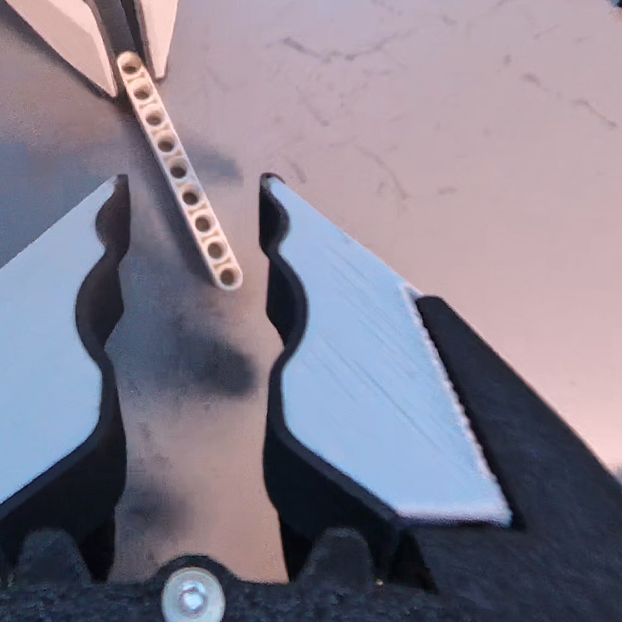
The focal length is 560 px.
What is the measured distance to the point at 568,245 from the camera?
0.614ft

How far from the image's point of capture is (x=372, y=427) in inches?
3.08

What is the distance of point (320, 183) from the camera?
165 mm

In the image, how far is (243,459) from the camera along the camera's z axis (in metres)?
0.16

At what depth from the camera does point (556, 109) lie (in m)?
0.19

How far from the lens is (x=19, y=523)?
61 mm

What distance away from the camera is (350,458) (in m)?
0.07
